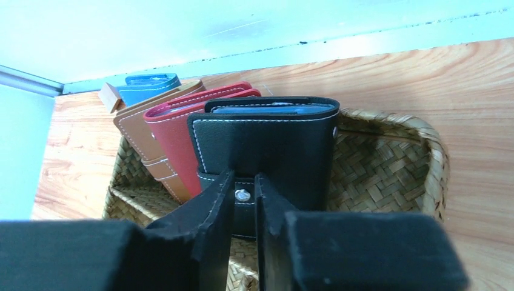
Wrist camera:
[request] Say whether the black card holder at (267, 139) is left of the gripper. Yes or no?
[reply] No
